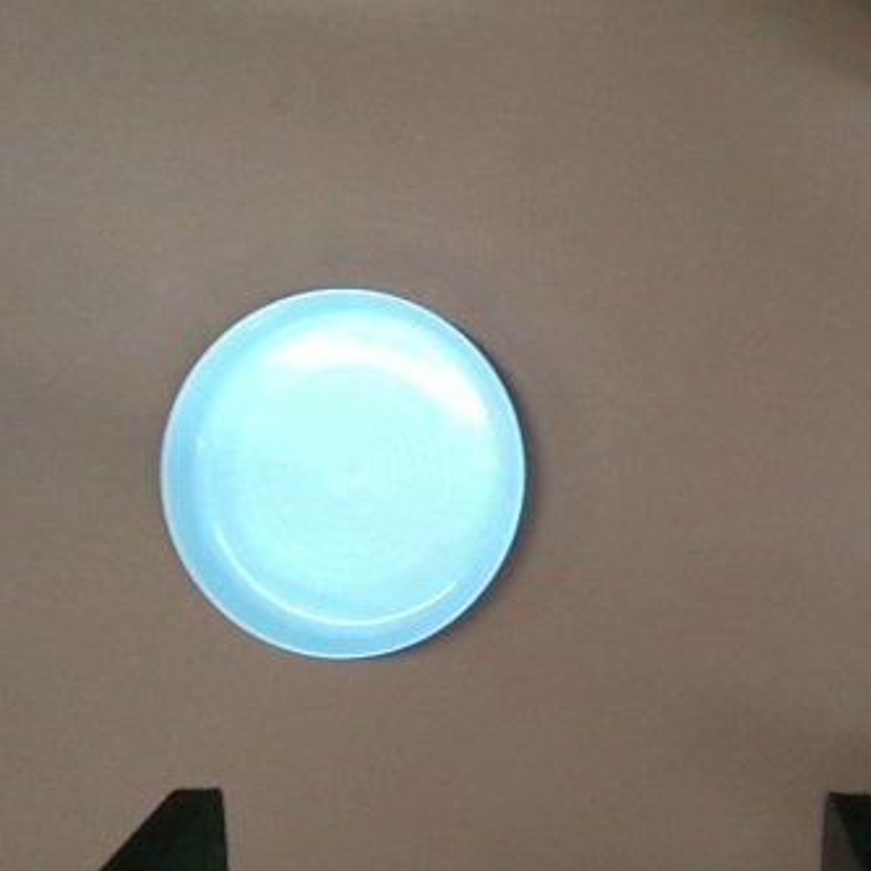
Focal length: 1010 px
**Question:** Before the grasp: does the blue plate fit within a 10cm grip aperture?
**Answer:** no

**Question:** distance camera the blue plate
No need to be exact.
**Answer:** about 52cm

